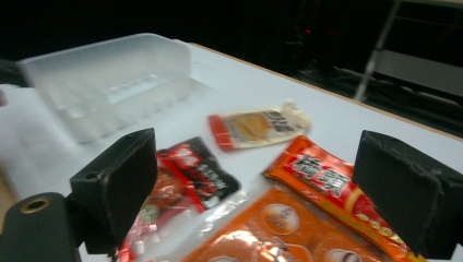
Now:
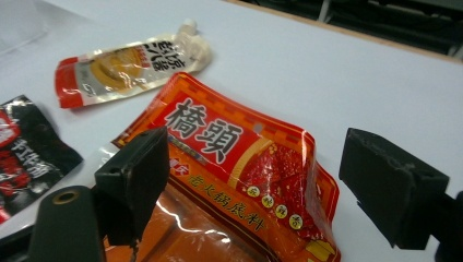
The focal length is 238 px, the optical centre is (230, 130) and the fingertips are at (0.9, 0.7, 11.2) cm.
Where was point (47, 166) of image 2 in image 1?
[224, 183]
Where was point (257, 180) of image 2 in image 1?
[365, 211]
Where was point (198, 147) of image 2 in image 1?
[320, 185]
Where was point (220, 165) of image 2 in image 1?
[338, 198]
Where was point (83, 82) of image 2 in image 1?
[232, 133]
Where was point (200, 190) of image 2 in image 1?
[331, 211]
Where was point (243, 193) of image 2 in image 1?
[357, 217]
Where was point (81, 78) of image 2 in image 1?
[230, 130]
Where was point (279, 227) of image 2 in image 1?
[386, 241]
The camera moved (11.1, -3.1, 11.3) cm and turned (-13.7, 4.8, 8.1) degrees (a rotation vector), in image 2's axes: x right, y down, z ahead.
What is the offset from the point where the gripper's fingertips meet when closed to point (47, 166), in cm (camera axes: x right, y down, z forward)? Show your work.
Same point in image 1: (224, 183)
Lens distortion: small
With the camera's turn undone = (224, 183) rotated by (13.7, -4.8, -8.1) degrees = (208, 127)
Disparity in x = 208 - 47 = 161 px
Pixels from centre = 208 - 230 = -22 px
Depth = (focal length * move right - pixels from centre * move ahead) / disparity = (238 * 11.1 - (-22) * 11.3) / 161 = (2641.8 - (-248.6)) / 161 = 2890.4 / 161 = 18.0 cm
Right of the camera: about -14.0 cm
Down from the camera: about 2.7 cm
Offset = (right, down, depth) - fingertips = (-14.0, 2.7, 18.0) - (0.9, 0.7, 11.2) = (-14.9, 2.0, 6.8) cm
Between the fingers? no
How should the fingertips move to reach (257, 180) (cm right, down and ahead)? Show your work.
Same point in image 1: (365, 211)
Lens distortion: small
With the camera's turn undone = (365, 211) rotated by (13.7, -4.8, -8.1) degrees = (340, 133)
Disparity in x = 340 - 257 = 83 px
Pixels from centre = 340 - 230 = 110 px
Depth = (focal length * move right - pixels from centre * move ahead) / disparity = (238 * 11.1 - 110 * 11.3) / 83 = (2641.8 - 1243) / 83 = 1398.8 / 83 = 16.9 cm
Right of the camera = (x - centre x) * depth / focal length = (257 - 230) * 16.9 / 238 = 1.9 cm
Down from the camera = (y - centre y) * depth / focal length = (180 - 130) * 16.9 / 238 = 3.6 cm
Offset = (right, down, depth) - fingertips = (1.9, 3.6, 16.9) - (0.9, 0.7, 11.2) = (1.0, 2.9, 5.7) cm
Between the fingers? no
